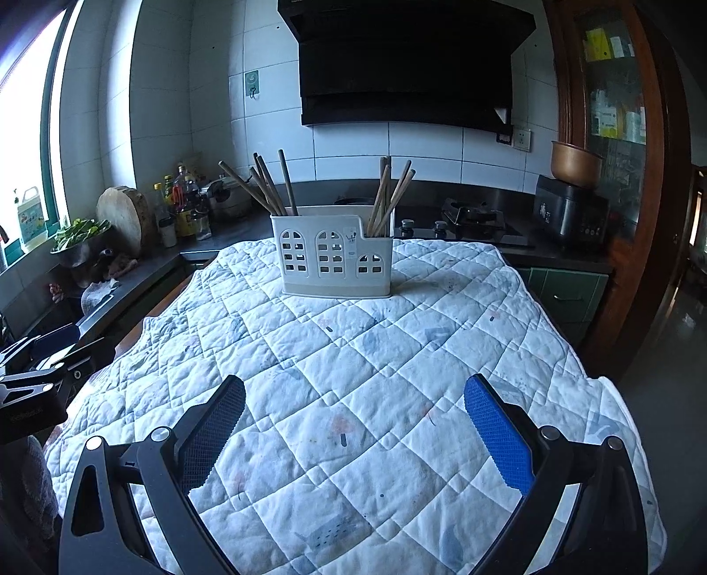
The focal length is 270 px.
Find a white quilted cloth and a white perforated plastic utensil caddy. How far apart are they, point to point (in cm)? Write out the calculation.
White quilted cloth: at (354, 461), depth ≈ 21.9 cm
White perforated plastic utensil caddy: at (327, 258), depth ≈ 43.0 cm
Difference in the image plane ≈ 21.9 cm
Depth difference = 43.0 - 21.9 = 21.1 cm
Distance = sqrt(difference in the image plane^2 + depth difference^2) = sqrt(21.9^2 + 21.1^2) = 30.4 cm
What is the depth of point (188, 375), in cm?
31.0
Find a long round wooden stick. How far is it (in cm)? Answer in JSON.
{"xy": [381, 226], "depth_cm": 38.9}
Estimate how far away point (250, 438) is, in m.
0.24
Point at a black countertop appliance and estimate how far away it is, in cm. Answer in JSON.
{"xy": [573, 214], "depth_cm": 65.7}
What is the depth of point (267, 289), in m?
0.49
